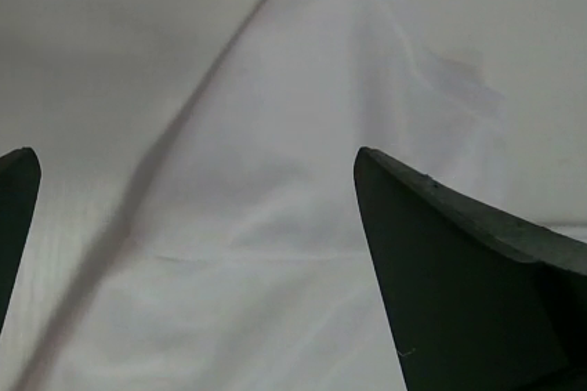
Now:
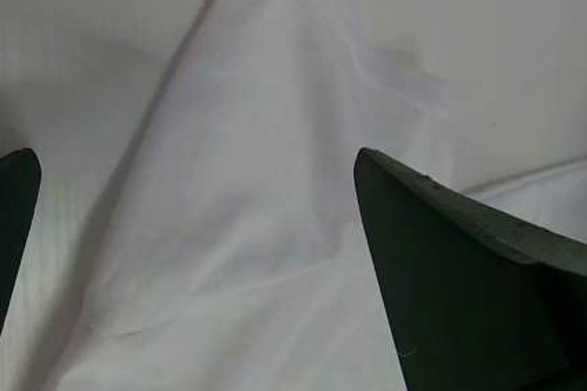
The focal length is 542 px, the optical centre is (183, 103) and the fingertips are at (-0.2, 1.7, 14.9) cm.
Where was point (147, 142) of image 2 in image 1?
[204, 98]
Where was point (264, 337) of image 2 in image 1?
[295, 310]
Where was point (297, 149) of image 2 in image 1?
[344, 133]
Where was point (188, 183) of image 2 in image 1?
[237, 141]
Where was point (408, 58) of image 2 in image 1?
[467, 70]
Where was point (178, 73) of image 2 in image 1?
[239, 43]
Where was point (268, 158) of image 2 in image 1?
[315, 135]
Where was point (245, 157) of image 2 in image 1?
[293, 130]
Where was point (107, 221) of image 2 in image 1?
[161, 159]
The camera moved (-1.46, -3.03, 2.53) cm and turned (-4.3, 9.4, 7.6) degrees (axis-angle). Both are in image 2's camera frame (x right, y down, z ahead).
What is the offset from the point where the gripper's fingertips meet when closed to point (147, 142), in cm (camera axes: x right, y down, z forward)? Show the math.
In image 1: (204, 98)
Lens distortion: small
With the camera's turn undone = (204, 98) rotated by (4.3, -9.4, -7.6) degrees = (111, 60)
Shift in y = 60 - 142 = -82 px
Pixels from centre = 60 - 103 = -43 px
Depth = (focal length * move down - pixels from centre * move ahead) / shift = (542 * (-3.03) - (-43) * 2.53) / (-82) = (-1642.26 - (-108.79)) / (-82) = -1533.47 / (-82) = 18.7 cm
Right of the camera = (x - centre x) * depth / focal length = (147 - 183) * 18.7 / 542 = -1.2 cm
Down from the camera = (y - centre y) * depth / focal length = (142 - 103) * 18.7 / 542 = 1.3 cm
Offset = (right, down, depth) - fingertips = (-1.2, 1.3, 18.7) - (-0.2, 1.7, 14.9) = (-1.0, -0.4, 3.8) cm
Is that point where the fingertips would close? no
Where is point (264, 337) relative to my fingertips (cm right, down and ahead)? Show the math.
In image 1: (295, 310)
Lens distortion: small
With the camera's turn undone = (295, 310) rotated by (4.3, -9.4, -7.6) degrees = (226, 251)
Shift in y = 251 - 337 = -86 px
Pixels from centre = 251 - 103 = 148 px
Depth = (focal length * move down - pixels from centre * move ahead) / shift = (542 * (-3.03) - 148 * 2.53) / (-86) = (-1642.26 - 374.44) / (-86) = -2016.7 / (-86) = 23.4 cm
Right of the camera = (x - centre x) * depth / focal length = (264 - 183) * 23.4 / 542 = 3.5 cm
Down from the camera = (y - centre y) * depth / focal length = (337 - 103) * 23.4 / 542 = 10.1 cm
Offset = (right, down, depth) - fingertips = (3.5, 10.1, 23.4) - (-0.2, 1.7, 14.9) = (3.7, 8.4, 8.5) cm
Is that point where the fingertips would close? no
